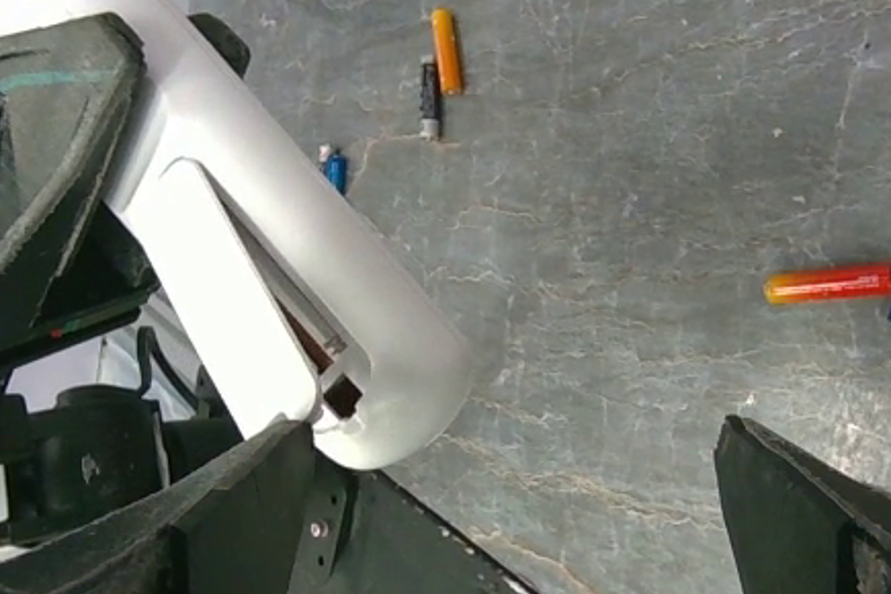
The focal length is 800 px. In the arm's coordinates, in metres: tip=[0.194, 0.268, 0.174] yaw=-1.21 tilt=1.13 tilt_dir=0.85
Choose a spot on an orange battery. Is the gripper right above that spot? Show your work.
Orange battery: pixel (863, 279)
Going straight down, the gripper lands at: (854, 405)
Error right in the picture ≈ 0.008 m
Error up in the picture ≈ 0.041 m
Picture right, in the arm's axes = (cos(yaw), sin(yaw)) = (cos(-1.21), sin(-1.21)) = (0.353, -0.936)
Picture up, in the arm's axes = (-sin(yaw), cos(yaw)) = (0.936, 0.353)
Move = error right · picture right + error up · picture up = 0.008 · (0.353, -0.936) + 0.041 · (0.936, 0.353) = (0.041, 0.007) m
Target = tip + move = (0.194, 0.268) + (0.041, 0.007) = (0.235, 0.275) m
Length of the move = √(0.041² + 0.007²) = 0.042 m
Lined up (within 0.02 m)? 0.042 ≥ 0.02, so no
